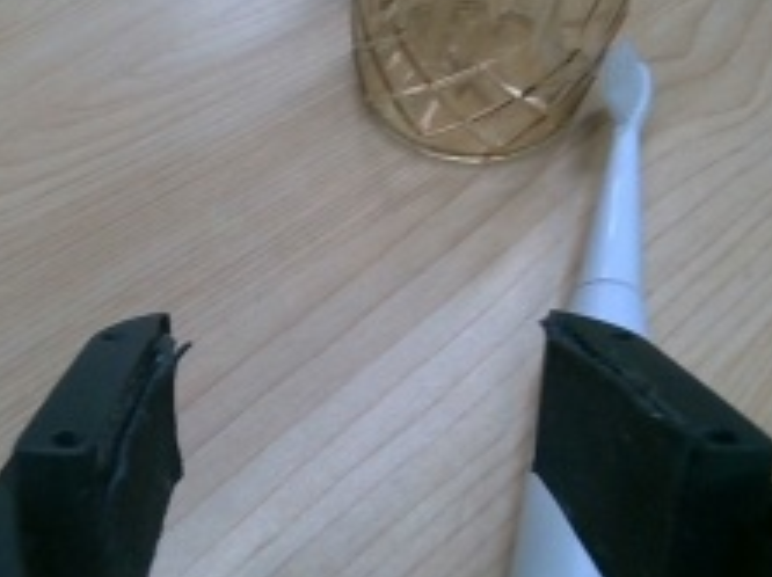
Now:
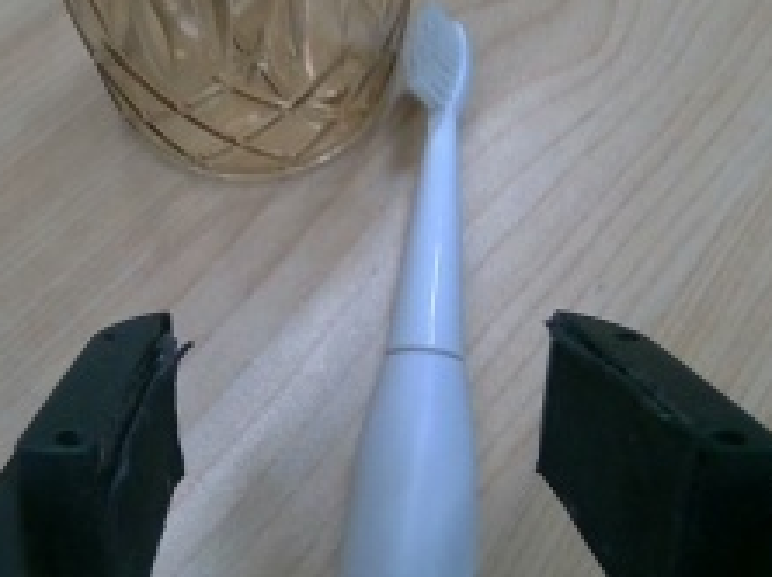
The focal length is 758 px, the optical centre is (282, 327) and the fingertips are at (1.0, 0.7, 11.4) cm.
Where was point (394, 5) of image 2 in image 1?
[607, 34]
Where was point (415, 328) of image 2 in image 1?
[605, 269]
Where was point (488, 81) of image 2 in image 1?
[658, 114]
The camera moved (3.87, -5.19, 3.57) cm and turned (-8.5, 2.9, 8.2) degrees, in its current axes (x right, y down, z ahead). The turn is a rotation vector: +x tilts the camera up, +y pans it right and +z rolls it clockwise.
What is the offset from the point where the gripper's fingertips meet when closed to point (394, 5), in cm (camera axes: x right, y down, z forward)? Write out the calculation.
Match in image 1: (607, 34)
Lens distortion: small
Corrected for the turn = (607, 34) rotated by (8.5, -2.9, -8.2) degrees = (530, -141)
Disparity in y = -141 − 5 = -146 px
Pixels from centre = -141 − 327 = -468 px
Depth = (focal length × move down − pixels from centre × move ahead) ÷ disparity = (758 × (-5.19) − (-468) × 3.57) ÷ (-146) = (-3934.02 − (-1670.76)) ÷ (-146) = -2263.26 ÷ (-146) = 15.5 cm
Right of the camera = (x − centre x) × depth ÷ focal length = (394 − 282) × 15.5 ÷ 758 = 2.3 cm
Down from the camera = (y − centre y) × depth ÷ focal length = (5 − 327) × 15.5 ÷ 758 = -6.6 cm
From the fingertips = (right, down, depth) − fingertips = (2.3, -6.6, 15.5) − (1.0, 0.7, 11.4) = (1.3, -7.3, 4.1) cm
Between the fingers? no
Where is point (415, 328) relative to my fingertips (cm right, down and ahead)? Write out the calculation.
Match in image 1: (605, 269)
Lens distortion: small
Corrected for the turn = (605, 269) rotated by (8.5, -2.9, -8.2) degrees = (549, 113)
Disparity in y = 113 − 328 = -215 px
Pixels from centre = 113 − 327 = -214 px
Depth = (focal length × move down − pixels from centre × move ahead) ÷ disparity = (758 × (-5.19) − (-214) × 3.57) ÷ (-215) = (-3934.02 − (-763.98)) ÷ (-215) = -3170.04 ÷ (-215) = 14.7 cm
Right of the camera = (x − centre x) × depth ÷ focal length = (415 − 282) × 14.7 ÷ 758 = 2.6 cm
Down from the camera = (y − centre y) × depth ÷ focal length = (328 − 327) × 14.7 ÷ 758 = 0.0 cm
From the fingertips = (right, down, depth) − fingertips = (2.6, 0.0, 14.7) − (1.0, 0.7, 11.4) = (1.6, -0.7, 3.3) cm
Between the fingers? no
